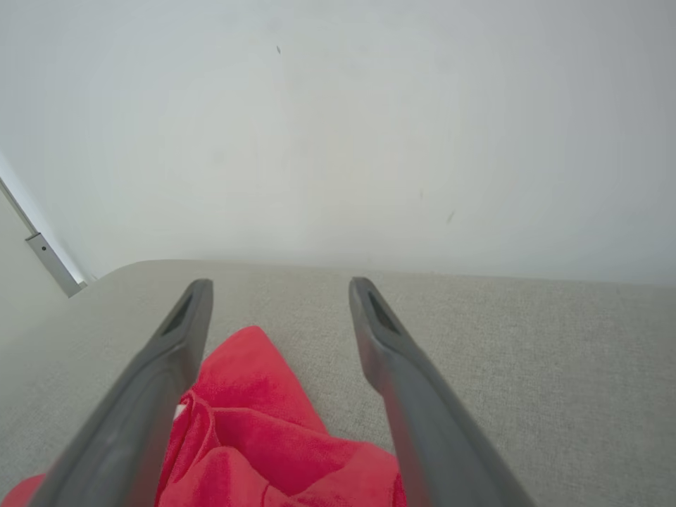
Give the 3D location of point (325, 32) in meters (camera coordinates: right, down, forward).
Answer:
(-0.015, -0.247, 0.402)

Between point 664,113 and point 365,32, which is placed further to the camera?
point 365,32

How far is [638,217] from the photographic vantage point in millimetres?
359

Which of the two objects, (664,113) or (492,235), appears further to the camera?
(492,235)

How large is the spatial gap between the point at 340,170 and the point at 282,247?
167 mm

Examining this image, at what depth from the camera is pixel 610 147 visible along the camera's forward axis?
34.6cm

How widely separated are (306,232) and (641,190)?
38.0 centimetres

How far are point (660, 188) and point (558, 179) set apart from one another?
0.267ft

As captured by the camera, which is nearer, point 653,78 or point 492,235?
point 653,78

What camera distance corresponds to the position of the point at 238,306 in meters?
0.401

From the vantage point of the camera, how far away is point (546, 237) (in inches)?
15.86

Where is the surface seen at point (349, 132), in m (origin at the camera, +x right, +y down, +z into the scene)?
(0.013, -0.150, 0.446)

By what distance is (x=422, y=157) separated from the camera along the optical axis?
0.421 meters

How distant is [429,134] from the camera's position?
0.408m

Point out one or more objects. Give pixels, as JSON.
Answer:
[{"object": "red garment", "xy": [266, 423]}]

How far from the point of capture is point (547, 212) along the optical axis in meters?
0.392

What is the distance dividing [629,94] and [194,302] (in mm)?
399

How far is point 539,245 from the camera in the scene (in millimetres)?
409
